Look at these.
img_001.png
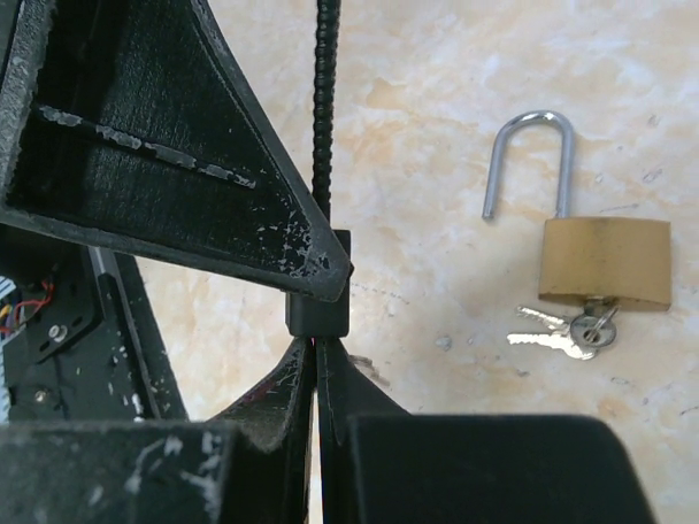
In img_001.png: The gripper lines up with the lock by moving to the right.
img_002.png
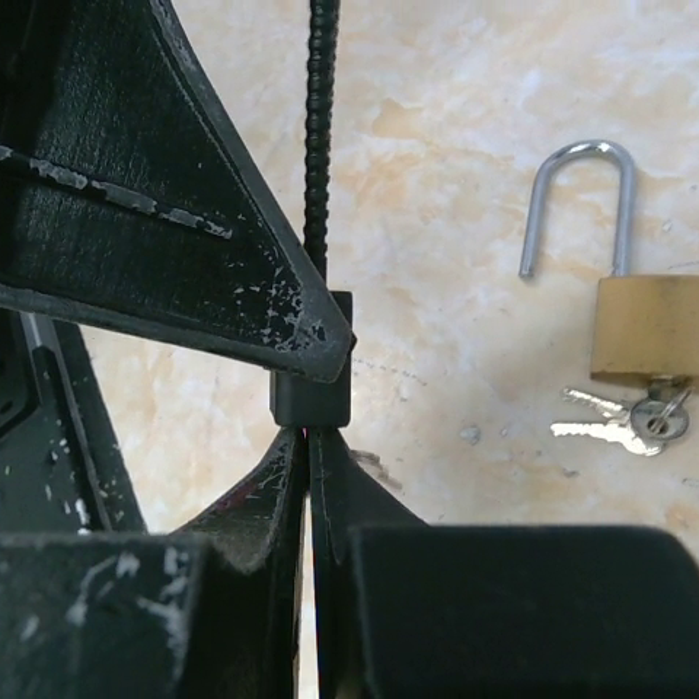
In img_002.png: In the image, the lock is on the right.
